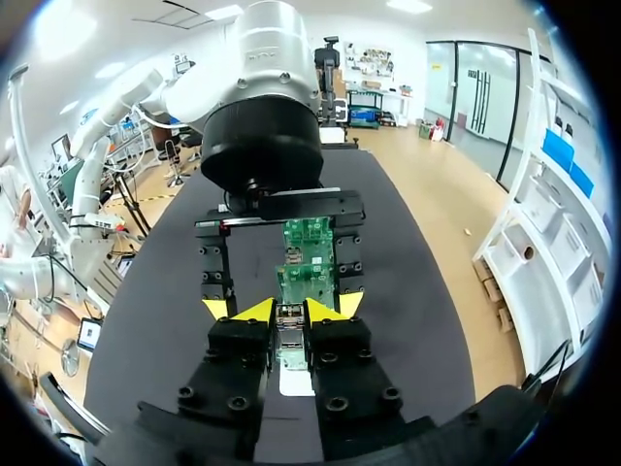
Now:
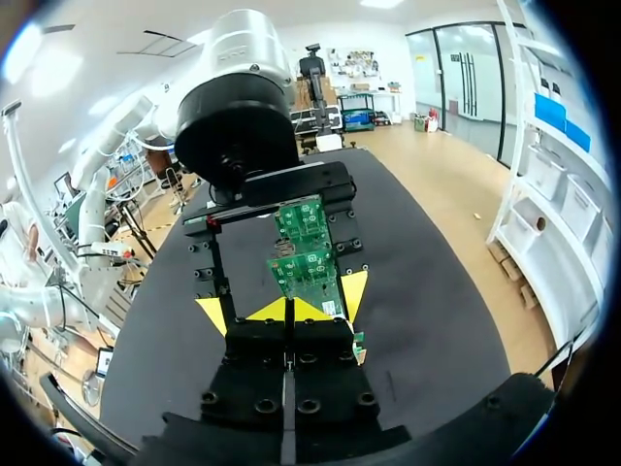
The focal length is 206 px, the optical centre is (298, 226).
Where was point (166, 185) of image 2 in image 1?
[163, 157]
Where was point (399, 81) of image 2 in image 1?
[411, 85]
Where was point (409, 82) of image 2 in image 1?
[422, 88]
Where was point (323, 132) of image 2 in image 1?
[328, 124]
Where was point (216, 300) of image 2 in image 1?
[223, 302]
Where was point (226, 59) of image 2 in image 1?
[255, 59]
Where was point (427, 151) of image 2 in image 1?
[428, 160]
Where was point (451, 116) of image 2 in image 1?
[458, 129]
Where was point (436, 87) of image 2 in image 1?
[447, 98]
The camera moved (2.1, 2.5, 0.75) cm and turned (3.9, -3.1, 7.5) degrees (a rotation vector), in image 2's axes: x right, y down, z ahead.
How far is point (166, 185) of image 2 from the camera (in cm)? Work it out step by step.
In image 1: (163, 157)
Lens distortion: too large to triangulate
Depth by eye ≈ 218.8 cm
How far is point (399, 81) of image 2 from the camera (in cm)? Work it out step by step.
In image 1: (411, 85)
Lens distortion: too large to triangulate
Depth by eye ≈ 297.2 cm
